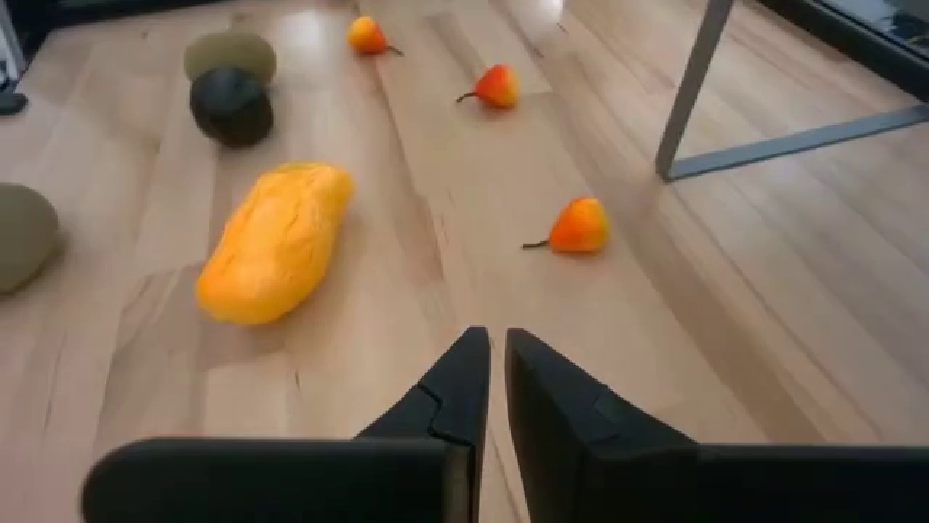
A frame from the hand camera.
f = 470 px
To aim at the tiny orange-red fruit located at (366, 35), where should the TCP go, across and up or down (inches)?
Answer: left 3.8 and up 4.0
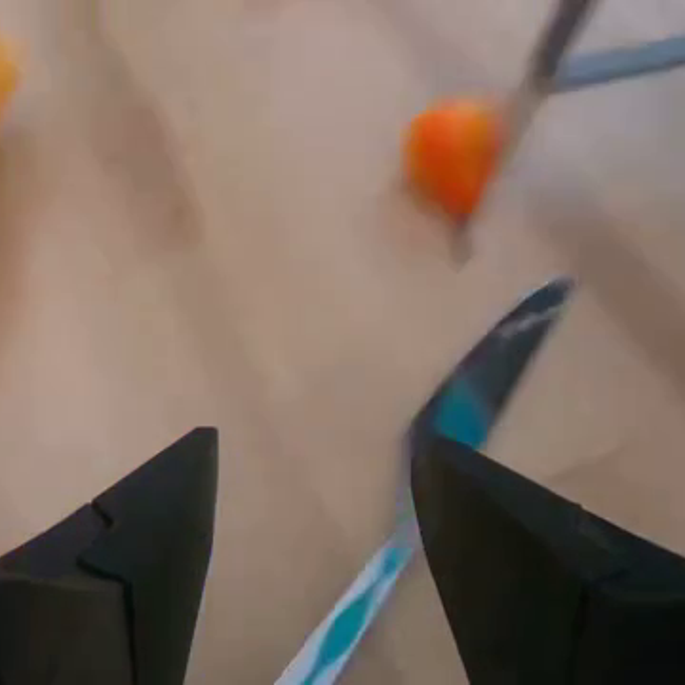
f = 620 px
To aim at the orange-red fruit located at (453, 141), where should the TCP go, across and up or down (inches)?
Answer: right 1.8 and up 1.9
